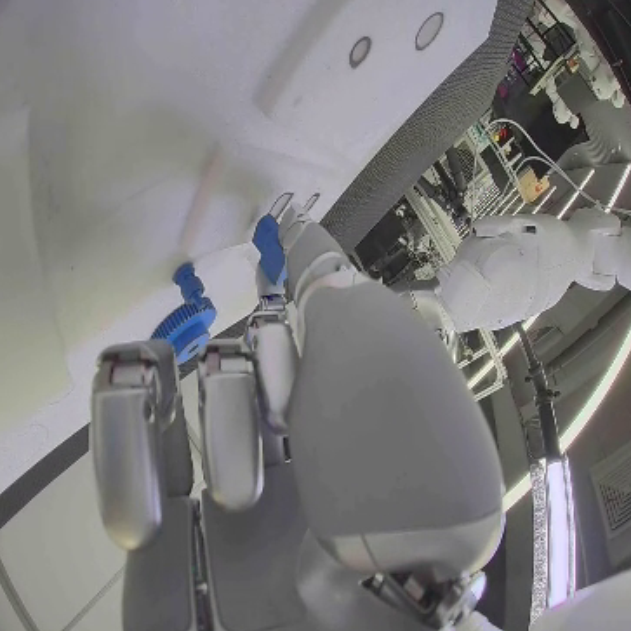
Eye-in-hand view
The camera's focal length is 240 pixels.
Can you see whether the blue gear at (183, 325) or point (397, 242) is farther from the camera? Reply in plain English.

Comparing how far the blue gear at (183, 325) and point (397, 242) are from the camera, the farther is point (397, 242).

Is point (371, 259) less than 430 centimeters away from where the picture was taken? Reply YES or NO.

YES

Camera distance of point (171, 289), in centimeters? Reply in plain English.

Relative to the camera, point (171, 289) sits at a depth of 13.3 centimeters.

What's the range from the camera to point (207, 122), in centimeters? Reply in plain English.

The range from the camera to point (207, 122) is 6.9 centimeters.

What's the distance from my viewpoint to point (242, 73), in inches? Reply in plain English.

In this image, the depth of point (242, 73) is roughly 2.5 inches.

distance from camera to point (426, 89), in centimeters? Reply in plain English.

From the viewpoint of this photo, point (426, 89) is 14.3 centimeters away.

